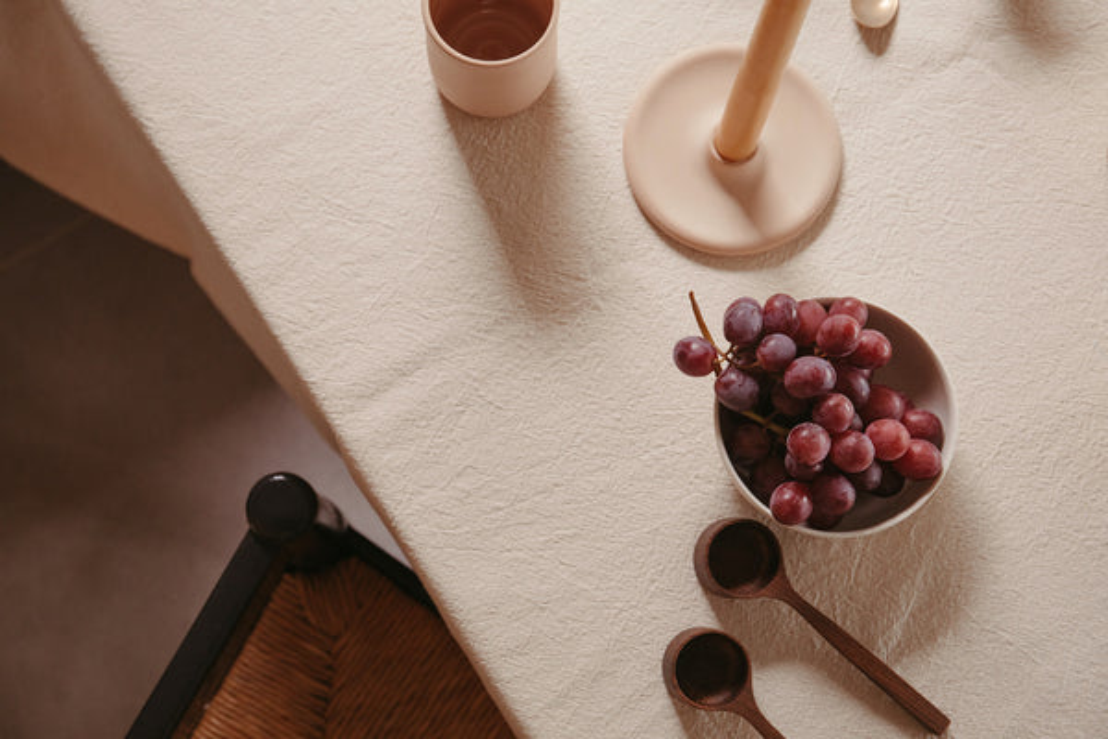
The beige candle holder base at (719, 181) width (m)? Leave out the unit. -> 0.122
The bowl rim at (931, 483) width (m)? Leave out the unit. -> 0.124
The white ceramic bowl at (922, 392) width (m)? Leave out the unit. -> 0.129
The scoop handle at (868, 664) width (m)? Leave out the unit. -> 0.011
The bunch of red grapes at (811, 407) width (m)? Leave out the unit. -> 0.100
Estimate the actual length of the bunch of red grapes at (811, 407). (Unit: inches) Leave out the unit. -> 5.7
